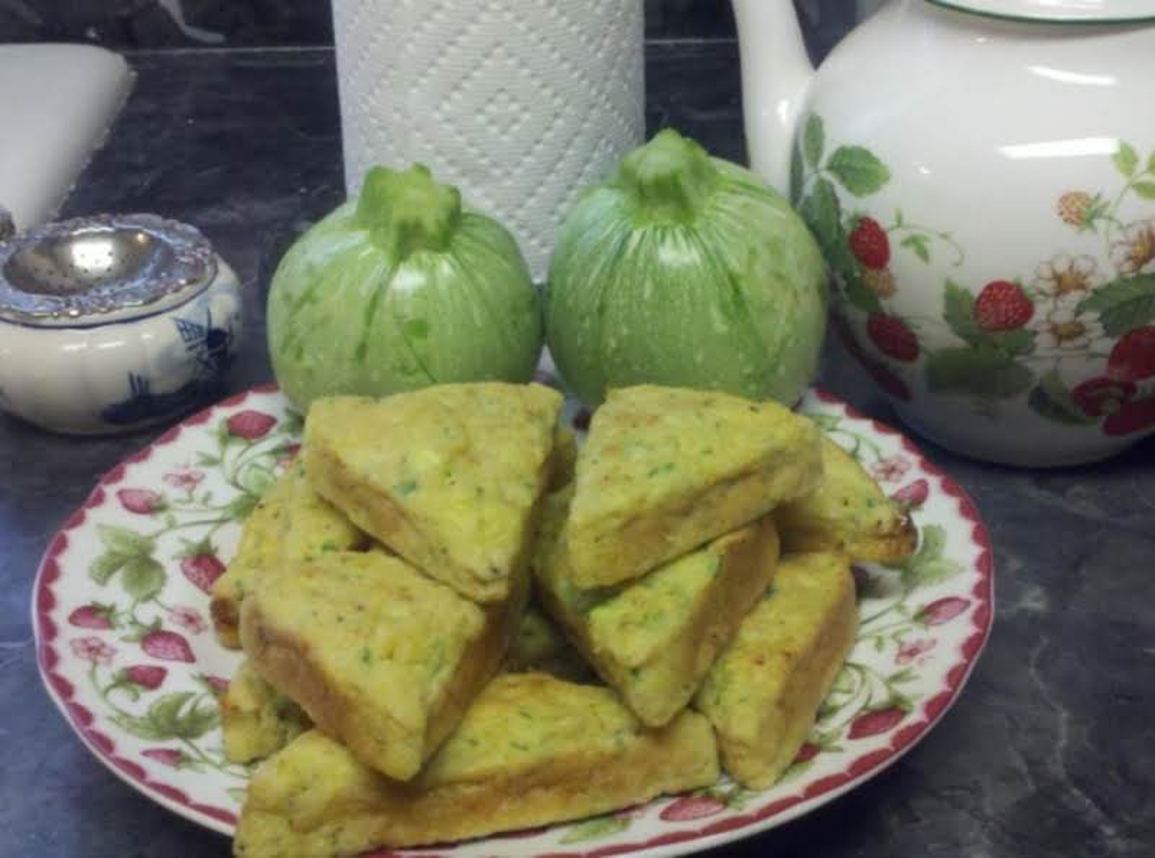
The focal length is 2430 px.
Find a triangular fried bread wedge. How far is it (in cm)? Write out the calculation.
Location: (377, 652)
Opposite edges: (241, 623), (493, 675)
Span in the image = sqrt((493 - 241)**2 + (675 - 623)**2) = 257 px
Actual span ~ 6.5 cm
Depth = focal length * actual span / span in the image = 2430 * 6.5 / 257 = 61.5 cm
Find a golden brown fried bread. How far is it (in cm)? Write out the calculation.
Location: (477, 773)
Opposite edges: (238, 825), (711, 734)
Span in the image = sqrt((711 - 238)**2 + (825 - 734)**2) = 482 px
Actual span ~ 12.0 cm
Depth = focal length * actual span / span in the image = 2430 * 12.0 / 482 = 60.5 cm
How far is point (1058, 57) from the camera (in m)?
0.71
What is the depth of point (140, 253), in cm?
86.9
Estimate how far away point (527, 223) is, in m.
0.88
